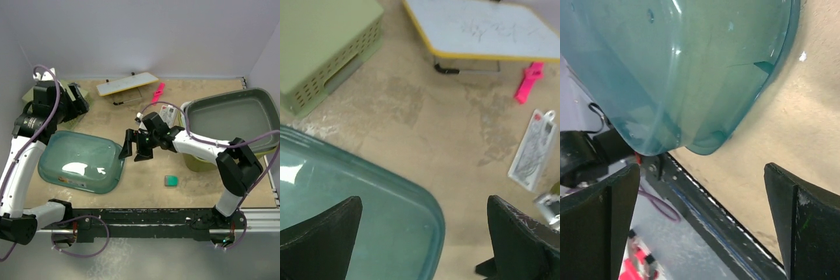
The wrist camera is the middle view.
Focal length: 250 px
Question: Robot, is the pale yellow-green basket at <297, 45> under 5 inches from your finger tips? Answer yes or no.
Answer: no

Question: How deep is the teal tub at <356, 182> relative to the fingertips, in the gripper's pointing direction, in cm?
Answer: 17 centimeters

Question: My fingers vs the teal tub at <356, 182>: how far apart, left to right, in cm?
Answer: left: 12 centimeters

